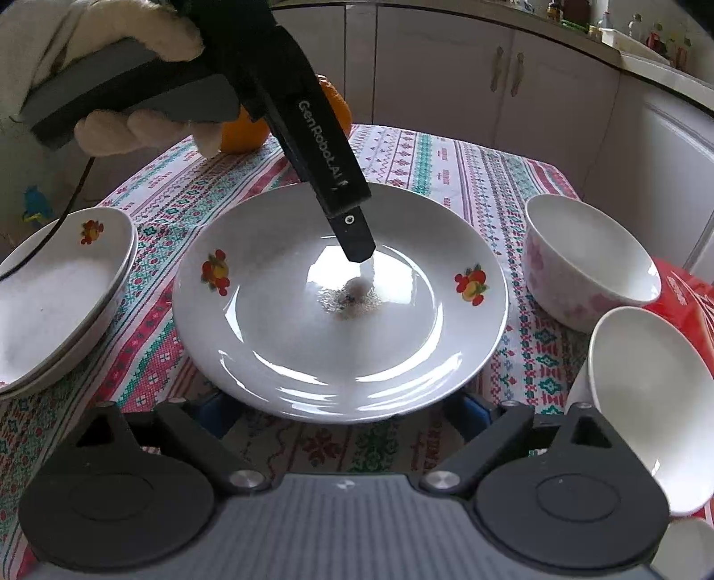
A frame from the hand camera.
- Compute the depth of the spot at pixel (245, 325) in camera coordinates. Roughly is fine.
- roughly 7 in
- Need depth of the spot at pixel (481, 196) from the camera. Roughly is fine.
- roughly 12 in
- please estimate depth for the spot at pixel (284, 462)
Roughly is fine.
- roughly 5 in
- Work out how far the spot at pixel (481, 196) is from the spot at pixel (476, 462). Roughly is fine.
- roughly 12 in
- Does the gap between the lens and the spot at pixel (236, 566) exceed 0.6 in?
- yep
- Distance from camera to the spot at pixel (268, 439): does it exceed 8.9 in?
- nope
